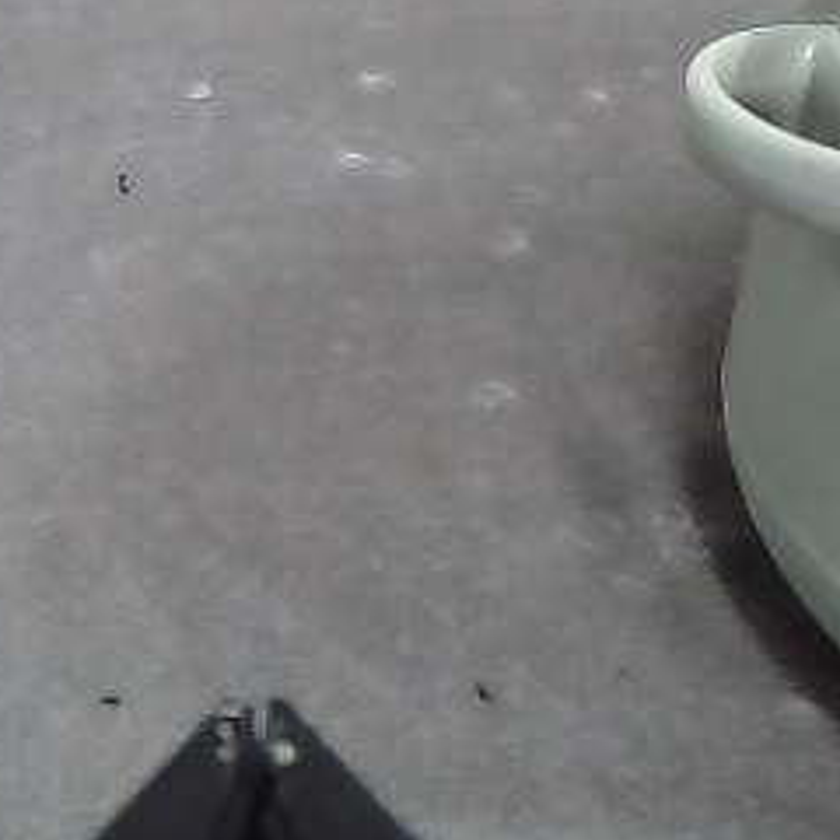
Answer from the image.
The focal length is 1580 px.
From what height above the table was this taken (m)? 0.217
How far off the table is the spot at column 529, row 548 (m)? 0.000
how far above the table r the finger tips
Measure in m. 0.122
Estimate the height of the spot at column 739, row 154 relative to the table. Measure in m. 0.118
